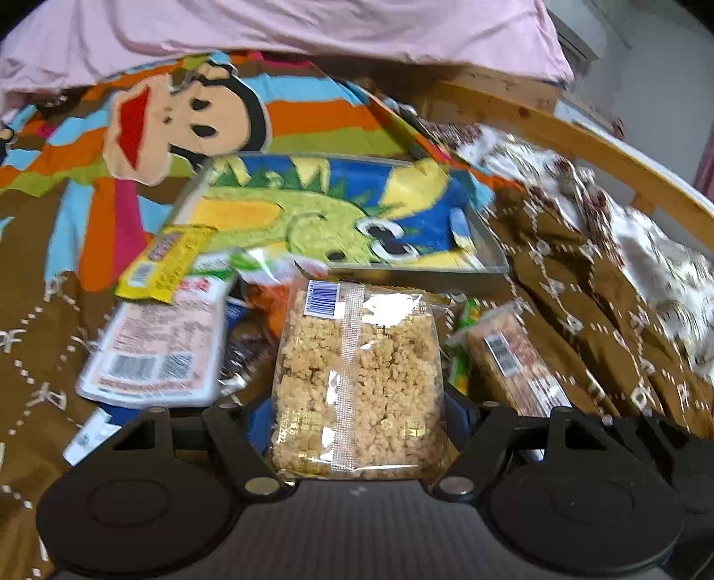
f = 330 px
If you measured from the camera, would the spot at pixel (163, 159) or the spot at pixel (324, 403) be closer? Answer in a sentence.
=> The spot at pixel (163, 159) and the spot at pixel (324, 403) differ in depth, and the closer of them is the spot at pixel (324, 403).
Kindly provide the distance between the spot at pixel (450, 283) and the spot at pixel (164, 457). Round it. Answer in a sentence.
=> The actual distance between the spot at pixel (450, 283) and the spot at pixel (164, 457) is close to 29 cm.
Where along the depth axis is the spot at pixel (450, 283), counting from the camera? Round it. Answer in a sentence.
=> The range from the camera to the spot at pixel (450, 283) is 31 cm.
How far from the camera would you say the spot at pixel (408, 370) is? Round it. Answer in a sentence.
=> Measured from the camera, the spot at pixel (408, 370) is 13 cm away.
The spot at pixel (163, 58) from the spot at pixel (324, 403), distance? Round it. Answer in a sentence.
=> A straight line from the spot at pixel (163, 58) to the spot at pixel (324, 403) would be 77 cm long.
